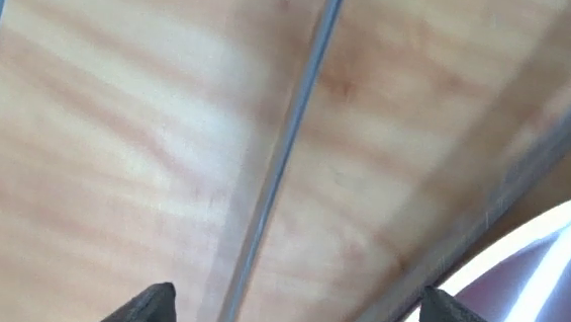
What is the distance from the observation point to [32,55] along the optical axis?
0.226 meters

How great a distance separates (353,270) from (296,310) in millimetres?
26

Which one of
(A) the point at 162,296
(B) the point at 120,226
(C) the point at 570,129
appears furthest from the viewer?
(B) the point at 120,226

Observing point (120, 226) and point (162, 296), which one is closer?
point (162, 296)

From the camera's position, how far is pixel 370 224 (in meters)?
0.227

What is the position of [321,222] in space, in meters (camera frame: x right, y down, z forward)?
(0.013, 0.022, 0.229)

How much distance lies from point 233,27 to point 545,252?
0.127 meters

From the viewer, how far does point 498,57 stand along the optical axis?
21.1cm

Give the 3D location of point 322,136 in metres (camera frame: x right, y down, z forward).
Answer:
(0.013, -0.008, 0.222)

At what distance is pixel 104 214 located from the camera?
237 millimetres

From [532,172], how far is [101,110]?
0.483 ft

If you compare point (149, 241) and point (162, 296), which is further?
point (149, 241)

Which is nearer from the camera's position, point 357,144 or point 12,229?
point 357,144

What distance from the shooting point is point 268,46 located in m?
0.217

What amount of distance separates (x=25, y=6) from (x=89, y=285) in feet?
0.327

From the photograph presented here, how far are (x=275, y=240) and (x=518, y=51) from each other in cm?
10.2

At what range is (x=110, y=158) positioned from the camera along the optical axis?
232 mm

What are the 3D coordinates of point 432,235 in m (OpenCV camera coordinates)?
(0.051, 0.026, 0.226)

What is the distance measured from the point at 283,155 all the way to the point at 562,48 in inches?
3.77

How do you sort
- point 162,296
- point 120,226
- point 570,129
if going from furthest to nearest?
point 120,226
point 570,129
point 162,296

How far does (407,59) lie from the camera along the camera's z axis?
21.4 centimetres

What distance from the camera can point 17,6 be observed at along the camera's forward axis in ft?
0.732

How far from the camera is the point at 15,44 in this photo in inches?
8.90
